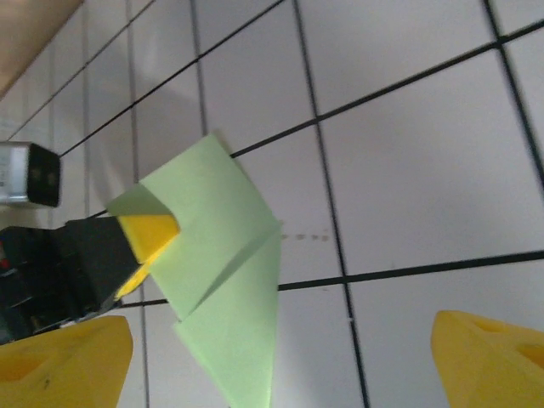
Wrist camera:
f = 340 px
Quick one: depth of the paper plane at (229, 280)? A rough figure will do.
About 23 centimetres.
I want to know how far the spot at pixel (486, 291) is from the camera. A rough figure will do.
About 15 centimetres.
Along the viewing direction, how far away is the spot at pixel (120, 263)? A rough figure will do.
About 21 centimetres.
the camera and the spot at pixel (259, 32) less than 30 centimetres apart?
Yes.
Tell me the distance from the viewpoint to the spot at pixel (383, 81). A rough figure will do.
About 19 centimetres.
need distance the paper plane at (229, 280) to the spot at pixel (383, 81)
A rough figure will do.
About 16 centimetres.
